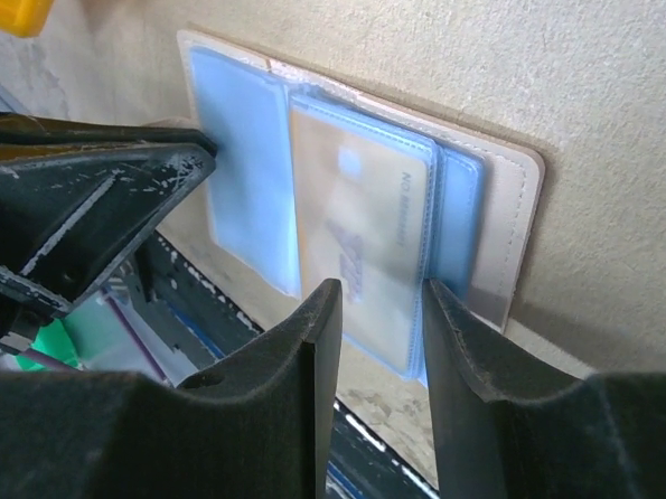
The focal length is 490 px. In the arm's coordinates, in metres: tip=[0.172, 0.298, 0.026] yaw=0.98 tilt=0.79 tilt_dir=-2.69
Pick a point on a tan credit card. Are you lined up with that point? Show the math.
Tan credit card: at (359, 180)
Where the gripper would land, going straight down: (409, 269)
Offset right in the picture ≈ -0.021 m
Offset up in the picture ≈ 0.026 m
Picture right, in the arm's axes = (cos(yaw), sin(yaw)) = (cos(0.98), sin(0.98)) = (0.557, 0.830)
Picture up, in the arm's axes = (-sin(yaw), cos(yaw)) = (-0.830, 0.557)
Move = offset right × picture right + offset up × picture up = -0.021 × (0.557, 0.830) + 0.026 × (-0.830, 0.557) = (-0.033, -0.003) m
New position = tip + move = (0.172, 0.298) + (-0.033, -0.003) = (0.139, 0.295) m
Distance to move = √((-0.033)² + (-0.003)²) = 0.033 m
Lined up (within 0.02 m)? 0.033 ≥ 0.02, so no
